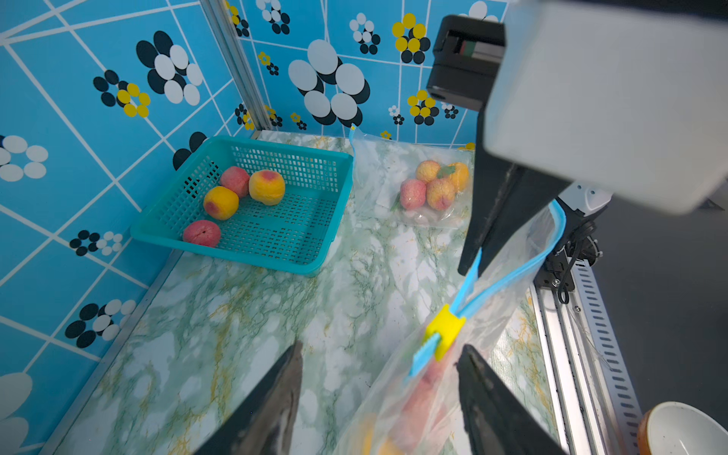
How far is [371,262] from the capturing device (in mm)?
519

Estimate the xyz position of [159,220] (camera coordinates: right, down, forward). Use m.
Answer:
(-0.408, 0.012, 0.477)

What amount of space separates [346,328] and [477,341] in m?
0.353

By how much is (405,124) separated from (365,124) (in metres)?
0.119

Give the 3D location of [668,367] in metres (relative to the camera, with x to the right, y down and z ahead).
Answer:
(0.472, 0.235, 0.411)

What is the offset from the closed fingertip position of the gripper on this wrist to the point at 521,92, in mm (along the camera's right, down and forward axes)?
(24, -69, -54)

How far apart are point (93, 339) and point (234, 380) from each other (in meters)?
0.250

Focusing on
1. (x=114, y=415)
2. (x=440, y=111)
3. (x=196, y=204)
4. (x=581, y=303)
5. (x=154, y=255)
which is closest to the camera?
(x=114, y=415)

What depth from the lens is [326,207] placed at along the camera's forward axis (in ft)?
1.957

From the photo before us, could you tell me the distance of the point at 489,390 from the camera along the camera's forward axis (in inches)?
2.82

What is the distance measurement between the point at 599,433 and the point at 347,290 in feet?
1.392

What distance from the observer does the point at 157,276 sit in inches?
20.09

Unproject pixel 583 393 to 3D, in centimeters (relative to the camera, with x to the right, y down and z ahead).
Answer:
(32.0, 26.1, 39.4)

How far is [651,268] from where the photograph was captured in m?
0.511

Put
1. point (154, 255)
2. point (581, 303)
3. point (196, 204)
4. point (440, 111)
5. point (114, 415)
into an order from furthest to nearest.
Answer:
point (440, 111)
point (196, 204)
point (154, 255)
point (581, 303)
point (114, 415)

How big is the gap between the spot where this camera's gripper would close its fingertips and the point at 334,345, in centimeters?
38.2

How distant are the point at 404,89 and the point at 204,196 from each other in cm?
54.8

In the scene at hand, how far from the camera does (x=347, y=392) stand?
1.299ft

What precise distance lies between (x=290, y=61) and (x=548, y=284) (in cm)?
75.9

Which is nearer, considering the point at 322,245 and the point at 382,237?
the point at 322,245

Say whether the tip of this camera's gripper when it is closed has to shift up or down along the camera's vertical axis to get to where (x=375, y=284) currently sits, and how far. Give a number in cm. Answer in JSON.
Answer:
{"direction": "down", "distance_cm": 7.8}

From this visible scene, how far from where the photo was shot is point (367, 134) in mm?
753

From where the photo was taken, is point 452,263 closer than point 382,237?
Yes

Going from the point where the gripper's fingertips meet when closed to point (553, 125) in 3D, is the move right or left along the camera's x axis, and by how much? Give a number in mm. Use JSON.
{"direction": "right", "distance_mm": 29}

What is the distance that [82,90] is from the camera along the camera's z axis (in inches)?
14.54

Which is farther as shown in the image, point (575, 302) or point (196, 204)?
point (196, 204)

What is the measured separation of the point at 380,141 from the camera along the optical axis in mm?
731
